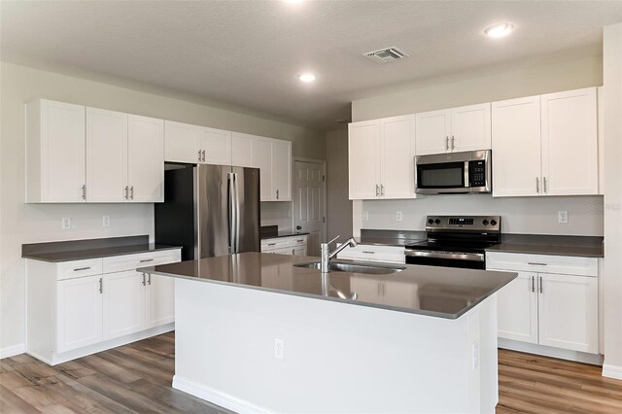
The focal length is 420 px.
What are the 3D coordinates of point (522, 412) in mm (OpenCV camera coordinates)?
(1298, 1262, 2553)

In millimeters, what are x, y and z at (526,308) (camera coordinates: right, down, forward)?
(1808, 853, 3490)

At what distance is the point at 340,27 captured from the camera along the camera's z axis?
2973 millimetres

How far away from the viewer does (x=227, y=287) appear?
267cm

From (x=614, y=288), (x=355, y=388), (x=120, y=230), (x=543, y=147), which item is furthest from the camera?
(x=120, y=230)

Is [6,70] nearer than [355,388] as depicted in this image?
No

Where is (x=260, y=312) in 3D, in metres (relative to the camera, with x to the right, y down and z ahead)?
(-0.30, 0.64, 2.51)

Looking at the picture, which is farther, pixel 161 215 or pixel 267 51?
pixel 161 215

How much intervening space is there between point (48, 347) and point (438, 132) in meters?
4.08

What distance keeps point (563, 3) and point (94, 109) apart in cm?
387

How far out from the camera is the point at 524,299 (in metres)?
3.50

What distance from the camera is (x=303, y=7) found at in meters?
2.65

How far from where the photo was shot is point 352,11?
8.95ft

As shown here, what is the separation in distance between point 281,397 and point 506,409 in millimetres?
1411

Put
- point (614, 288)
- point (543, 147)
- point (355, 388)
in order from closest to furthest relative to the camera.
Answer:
1. point (355, 388)
2. point (614, 288)
3. point (543, 147)

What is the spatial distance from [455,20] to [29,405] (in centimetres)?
386

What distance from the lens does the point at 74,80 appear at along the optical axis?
406cm

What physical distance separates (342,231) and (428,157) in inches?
118

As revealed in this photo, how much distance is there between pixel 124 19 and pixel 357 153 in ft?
9.03

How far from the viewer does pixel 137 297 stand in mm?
3988

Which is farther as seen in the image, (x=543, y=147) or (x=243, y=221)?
(x=243, y=221)

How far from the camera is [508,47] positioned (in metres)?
3.38

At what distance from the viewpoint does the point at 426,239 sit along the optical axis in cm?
461
